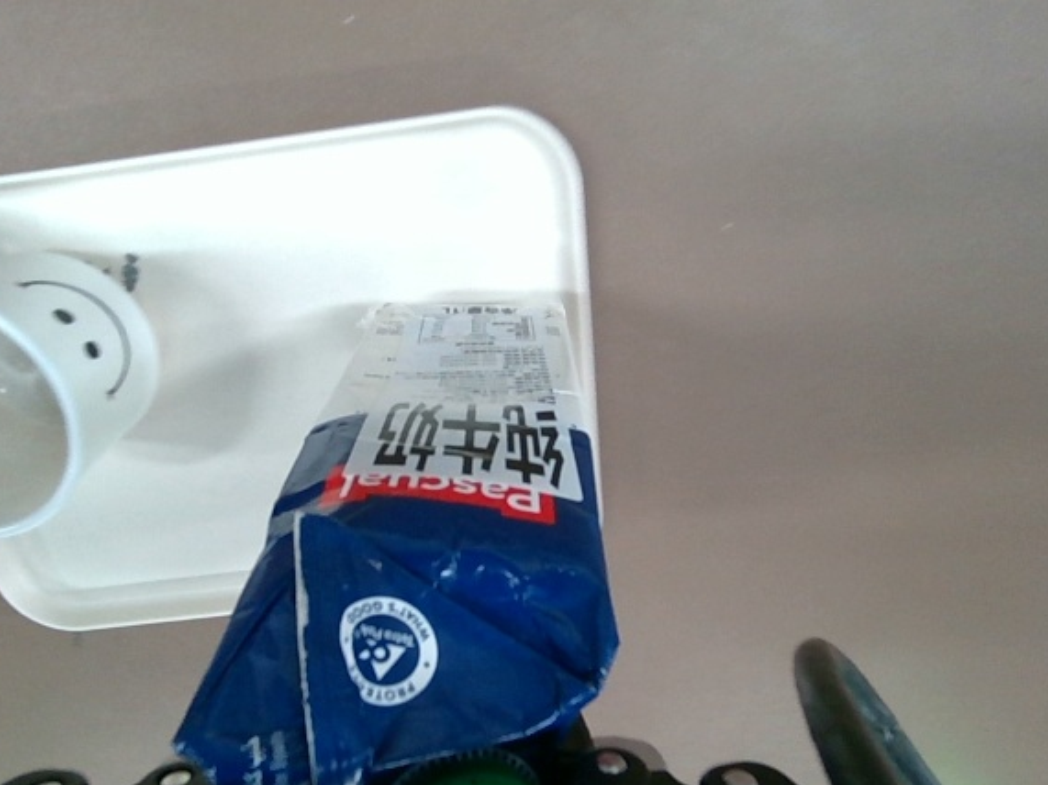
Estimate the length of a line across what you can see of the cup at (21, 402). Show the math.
Physical size ≈ 10.5 cm
Edges: (21, 255), (21, 530)
Size in the image = 530 − 255 = 275 px
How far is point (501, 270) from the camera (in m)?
0.307
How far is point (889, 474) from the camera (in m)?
0.358
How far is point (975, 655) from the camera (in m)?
0.407
